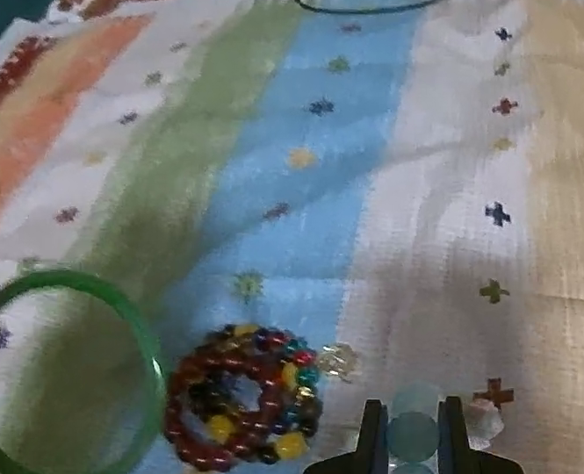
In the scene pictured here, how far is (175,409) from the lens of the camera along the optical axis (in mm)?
274

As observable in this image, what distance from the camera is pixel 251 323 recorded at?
0.299 meters

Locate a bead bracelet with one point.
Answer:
(243, 406)

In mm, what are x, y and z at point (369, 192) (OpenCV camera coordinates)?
(48, -28, 338)

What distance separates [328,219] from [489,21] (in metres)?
0.274

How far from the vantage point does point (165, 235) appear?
0.367 metres

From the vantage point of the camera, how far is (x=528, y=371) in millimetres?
234

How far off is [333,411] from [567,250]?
0.156 metres

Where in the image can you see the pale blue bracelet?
(412, 437)

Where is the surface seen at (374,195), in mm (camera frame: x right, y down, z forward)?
(51, -26, 335)

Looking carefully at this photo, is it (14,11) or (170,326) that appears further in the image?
(14,11)

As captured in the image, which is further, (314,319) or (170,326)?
(170,326)

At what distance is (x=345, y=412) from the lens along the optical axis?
249 mm

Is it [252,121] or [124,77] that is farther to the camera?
[124,77]

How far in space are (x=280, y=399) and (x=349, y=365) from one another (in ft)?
0.127

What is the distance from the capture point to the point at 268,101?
1.452ft

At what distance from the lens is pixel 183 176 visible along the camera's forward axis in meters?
0.403

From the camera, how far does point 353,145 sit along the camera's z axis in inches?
14.90

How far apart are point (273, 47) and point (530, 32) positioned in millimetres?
240
